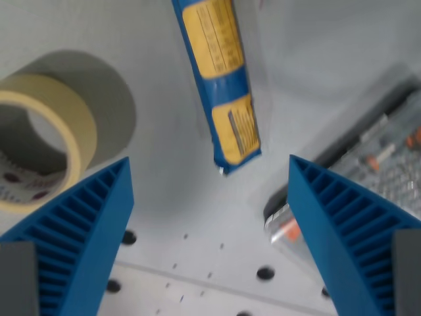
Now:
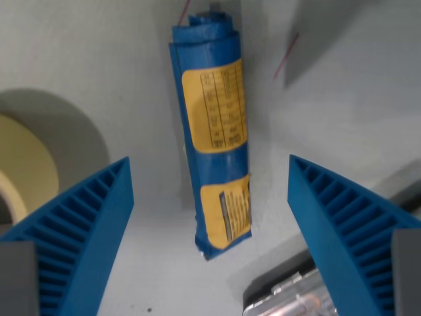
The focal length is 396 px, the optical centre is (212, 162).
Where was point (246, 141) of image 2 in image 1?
[243, 64]
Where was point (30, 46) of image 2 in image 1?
[60, 13]
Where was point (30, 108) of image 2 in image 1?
[66, 66]
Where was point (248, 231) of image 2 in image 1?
[258, 148]
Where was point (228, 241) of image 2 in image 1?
[241, 156]
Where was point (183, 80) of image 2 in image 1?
[184, 16]
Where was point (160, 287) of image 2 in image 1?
[192, 213]
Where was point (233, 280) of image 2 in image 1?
[253, 199]
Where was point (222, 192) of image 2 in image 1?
[230, 111]
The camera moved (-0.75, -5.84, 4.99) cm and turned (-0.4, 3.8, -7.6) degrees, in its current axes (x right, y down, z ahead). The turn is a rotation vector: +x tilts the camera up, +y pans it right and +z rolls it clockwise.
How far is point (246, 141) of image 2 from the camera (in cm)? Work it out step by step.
In image 1: (243, 64)
Lens distortion: small
With the camera's turn undone = (243, 64) rotated by (0.4, -3.8, 7.6) degrees = (230, 65)
Parallax in y = 65 - 141 = -76 px
Pixels from centre = 65 - 162 = -97 px
Depth = (focal length * move down - pixels from centre * move ahead) / parallax = (396 * (-5.84) - (-97) * 4.99) / (-76) = (-2312.64 - (-484.03)) / (-76) = -1828.61 / (-76) = 24.1 cm
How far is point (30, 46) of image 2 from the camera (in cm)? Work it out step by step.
In image 1: (60, 13)
Lens distortion: small
With the camera's turn undone = (60, 13) rotated by (0.4, -3.8, 7.6) degrees = (51, -15)
Parallax in y = -15 - 46 = -61 px
Pixels from centre = -15 - 162 = -177 px
Depth = (focal length * move down - pixels from centre * move ahead) / parallax = (396 * (-5.84) - (-177) * 4.99) / (-61) = (-2312.64 - (-883.23)) / (-61) = -1429.41 / (-61) = 23.4 cm
